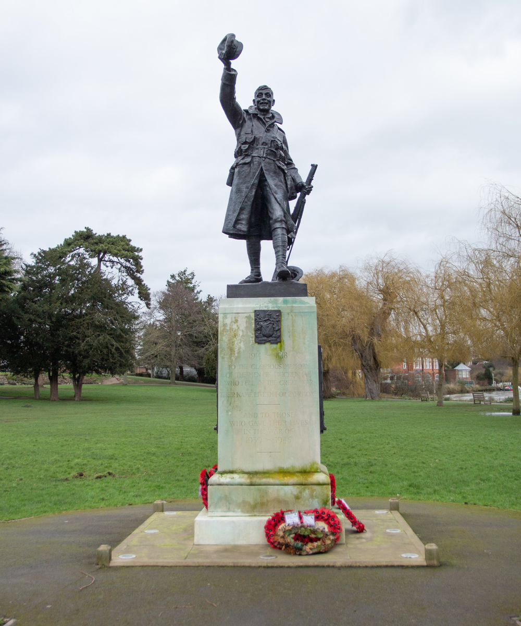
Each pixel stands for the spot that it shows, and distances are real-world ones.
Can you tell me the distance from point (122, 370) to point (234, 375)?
35.2 metres

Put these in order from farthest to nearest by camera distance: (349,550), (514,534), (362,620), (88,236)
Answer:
(88,236)
(514,534)
(349,550)
(362,620)

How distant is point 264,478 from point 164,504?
118 inches

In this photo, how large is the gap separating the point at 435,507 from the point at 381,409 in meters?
23.5

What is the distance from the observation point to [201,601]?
3885mm

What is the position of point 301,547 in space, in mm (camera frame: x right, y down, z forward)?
(373, 2111, 4766)

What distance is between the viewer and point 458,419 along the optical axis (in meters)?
23.0

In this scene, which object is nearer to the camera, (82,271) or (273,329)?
(273,329)

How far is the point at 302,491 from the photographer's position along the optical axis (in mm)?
5215

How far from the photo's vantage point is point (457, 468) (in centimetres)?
1128

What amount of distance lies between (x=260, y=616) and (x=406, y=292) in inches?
1207

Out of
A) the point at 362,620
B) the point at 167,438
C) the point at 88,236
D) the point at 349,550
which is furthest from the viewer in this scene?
the point at 88,236

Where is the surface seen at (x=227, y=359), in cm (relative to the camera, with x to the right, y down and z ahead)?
(-34, 48, 552)

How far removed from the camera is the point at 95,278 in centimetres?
3897

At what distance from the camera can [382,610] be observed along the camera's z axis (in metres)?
3.71

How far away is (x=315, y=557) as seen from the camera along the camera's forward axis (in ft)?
15.5

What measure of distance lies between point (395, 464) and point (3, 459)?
9011mm

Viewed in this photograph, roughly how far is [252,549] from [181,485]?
5.12 m

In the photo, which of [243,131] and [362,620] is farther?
[243,131]

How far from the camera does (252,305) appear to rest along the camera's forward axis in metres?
5.64

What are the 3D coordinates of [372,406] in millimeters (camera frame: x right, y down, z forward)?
(6921, 5764, 32594)

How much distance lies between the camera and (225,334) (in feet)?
18.3

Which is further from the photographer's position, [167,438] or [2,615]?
[167,438]
